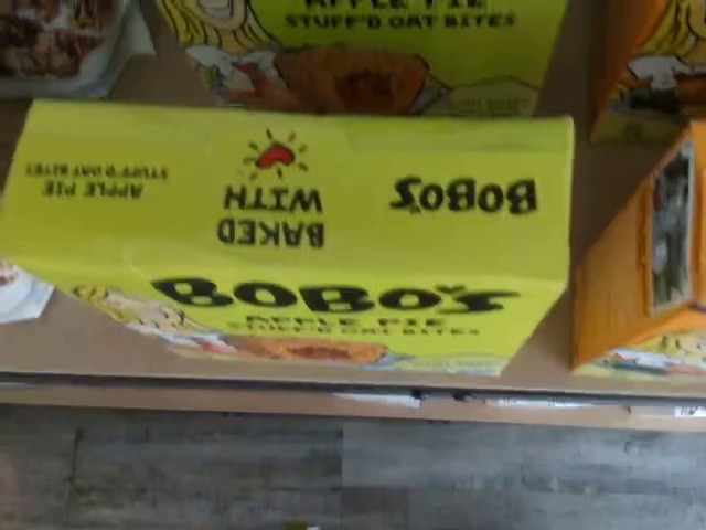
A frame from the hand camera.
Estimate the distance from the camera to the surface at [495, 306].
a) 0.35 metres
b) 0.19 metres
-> b
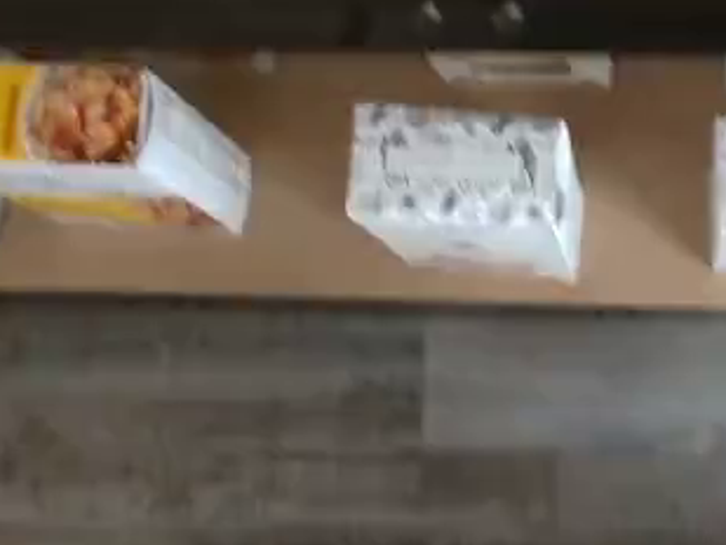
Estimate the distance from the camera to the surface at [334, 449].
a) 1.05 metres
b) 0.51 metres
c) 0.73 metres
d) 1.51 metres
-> a
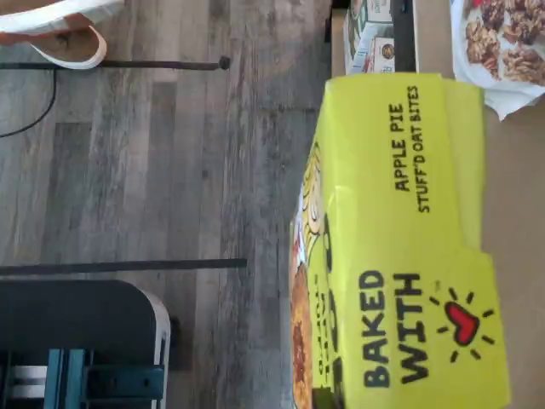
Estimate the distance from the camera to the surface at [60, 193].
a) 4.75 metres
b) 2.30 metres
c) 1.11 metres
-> c
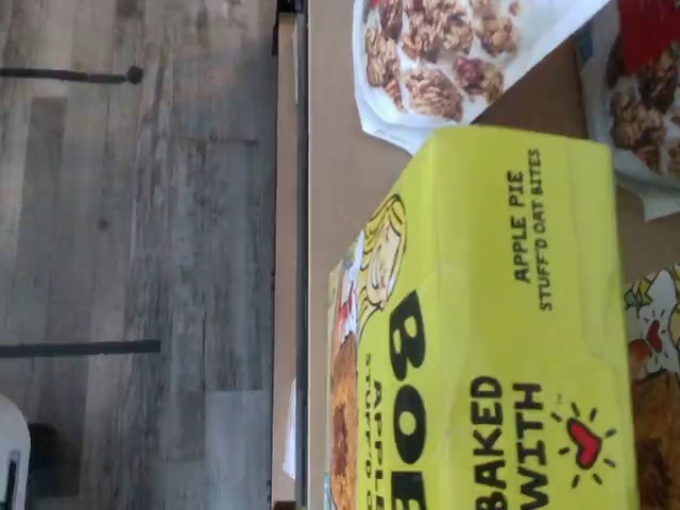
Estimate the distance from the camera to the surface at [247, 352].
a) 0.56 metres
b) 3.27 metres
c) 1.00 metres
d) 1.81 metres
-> c
